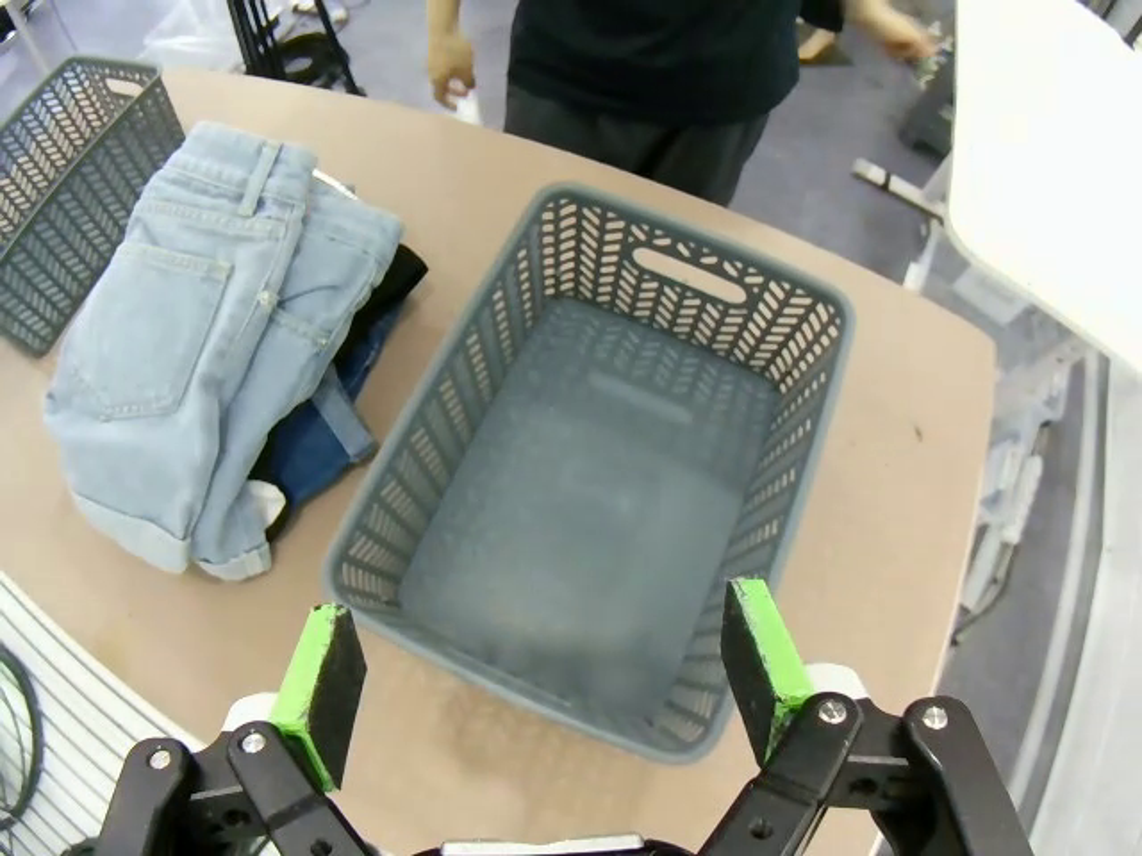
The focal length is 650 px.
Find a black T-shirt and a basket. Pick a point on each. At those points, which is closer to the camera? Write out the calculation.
Black T-shirt: at (675, 63), depth ≈ 59.4 cm
Basket: at (600, 450), depth ≈ 47.2 cm
Comparison: 47.2 < 59.4
Closer to the camera: basket
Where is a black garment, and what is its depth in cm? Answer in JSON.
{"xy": [700, 161], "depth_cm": 77.0}
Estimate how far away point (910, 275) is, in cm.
150.5
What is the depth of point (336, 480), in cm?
45.8
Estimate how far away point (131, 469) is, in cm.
35.9
